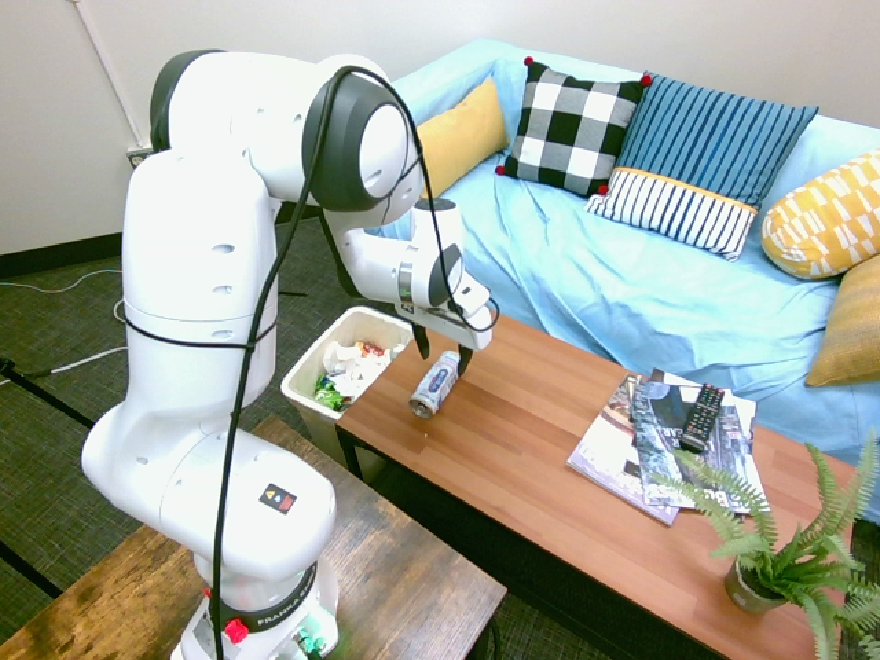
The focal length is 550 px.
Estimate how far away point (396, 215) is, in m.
0.628
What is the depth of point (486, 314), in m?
0.934
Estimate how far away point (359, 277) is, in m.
0.815
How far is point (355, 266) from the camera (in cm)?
80.2
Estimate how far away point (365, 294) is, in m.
0.840
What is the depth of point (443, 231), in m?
0.828
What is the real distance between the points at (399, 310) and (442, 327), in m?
0.103
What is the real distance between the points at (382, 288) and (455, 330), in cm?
19.7
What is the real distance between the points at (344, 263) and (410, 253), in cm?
9.7
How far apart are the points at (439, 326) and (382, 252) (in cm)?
22.4
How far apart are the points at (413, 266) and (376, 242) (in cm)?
7.6
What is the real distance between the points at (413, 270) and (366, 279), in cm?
7.5
